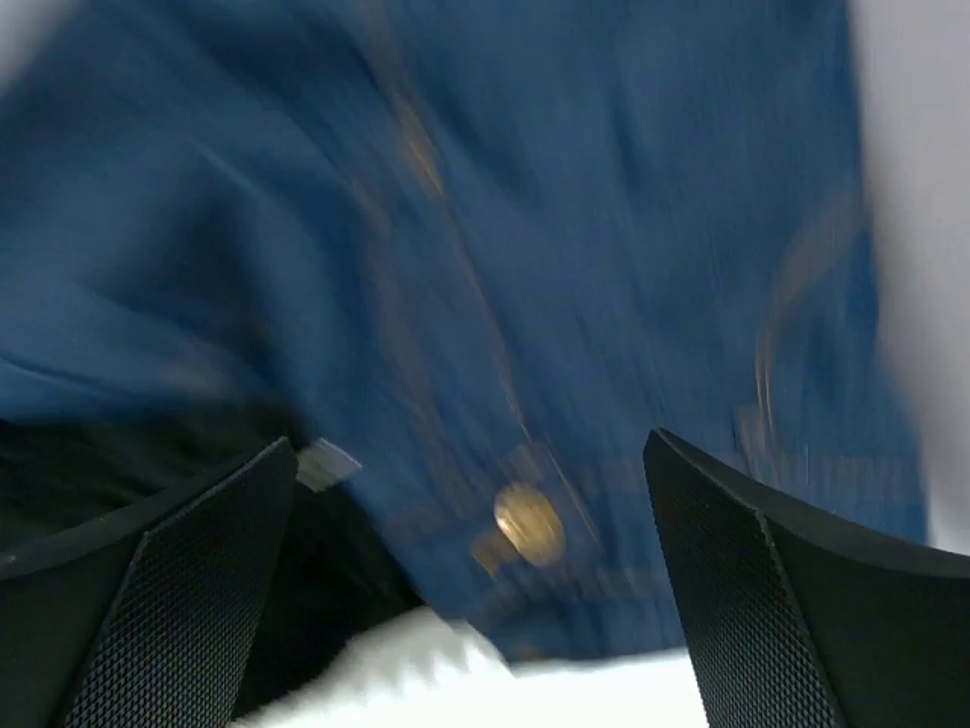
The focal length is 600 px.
Q1. Looking at the gripper, is the brass button at (x=526, y=519) off to its left or its right?
A1. Right, that's it.

Q2. Looking at the gripper, is the denim off to its left or its right?
A2. Left, that's it.

Q3. Estimate how much forward motion is left before the fingertips draw even with the brass button at (x=526, y=519).
A3. Roughly 2.2 centimetres ahead of the tips.

Q4. how much further does the gripper need to advance to be level with the denim
A4. 11.8 centimetres along the approach axis.

